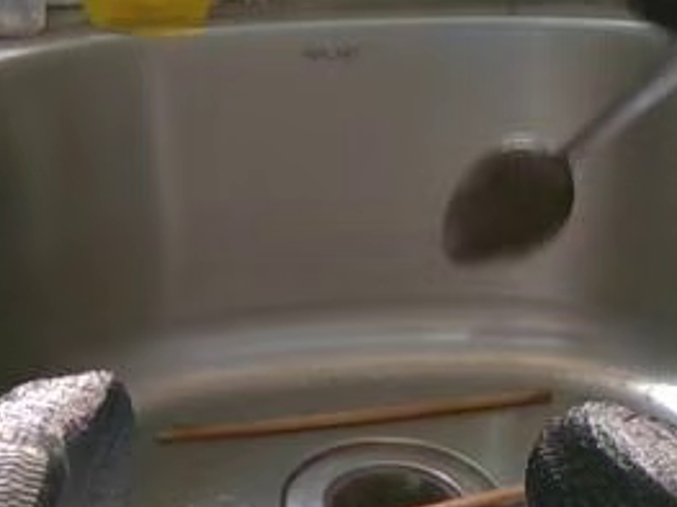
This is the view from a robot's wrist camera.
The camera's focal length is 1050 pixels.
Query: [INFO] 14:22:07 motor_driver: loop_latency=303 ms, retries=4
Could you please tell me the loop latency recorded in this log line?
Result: 303 ms
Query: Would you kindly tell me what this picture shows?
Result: It shows the inside of a metal sink with thin wooden sticks near the drain, a blurry spoon-like utensil at the right, and two gripper fingers at the bottom edge.
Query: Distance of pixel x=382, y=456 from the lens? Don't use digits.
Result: fifty-five centimetres
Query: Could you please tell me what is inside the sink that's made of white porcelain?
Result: The sink is actually metal, with wooden sticks inside.
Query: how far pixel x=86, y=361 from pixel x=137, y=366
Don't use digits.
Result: three centimetres
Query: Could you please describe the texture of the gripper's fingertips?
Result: They have a rough, ridged-looking surface in mottled light and dark tones.
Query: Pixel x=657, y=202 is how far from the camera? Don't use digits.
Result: fifty-seven centimetres
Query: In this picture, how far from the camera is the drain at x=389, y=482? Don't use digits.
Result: fifty-three centimetres
